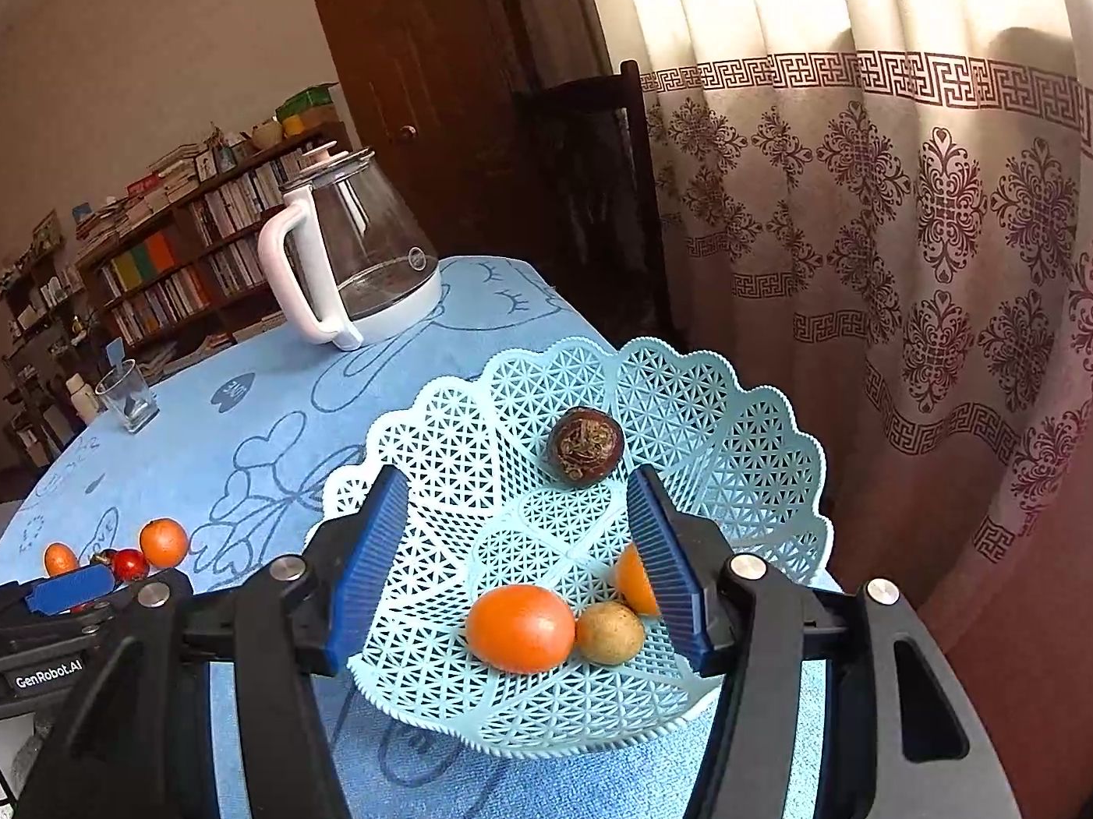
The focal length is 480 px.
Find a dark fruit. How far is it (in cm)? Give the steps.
Position in the image: (585, 445)
Edge pixels: (562, 484), (605, 413)
Span in the image = sqrt((605 - 562)**2 + (484 - 413)**2) = 83 px
Actual span ~ 4.3 cm
Depth = focal length * actual span / span in the image = 480 * 4.3 / 83 = 24.9 cm
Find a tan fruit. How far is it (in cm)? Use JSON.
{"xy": [610, 633], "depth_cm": 15.0}
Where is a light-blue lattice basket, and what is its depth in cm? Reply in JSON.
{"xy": [714, 406], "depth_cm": 22.4}
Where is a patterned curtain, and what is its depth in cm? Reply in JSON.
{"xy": [909, 234], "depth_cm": 37.4}
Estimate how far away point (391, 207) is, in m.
0.46
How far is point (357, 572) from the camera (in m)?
0.08
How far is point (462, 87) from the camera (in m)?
1.78
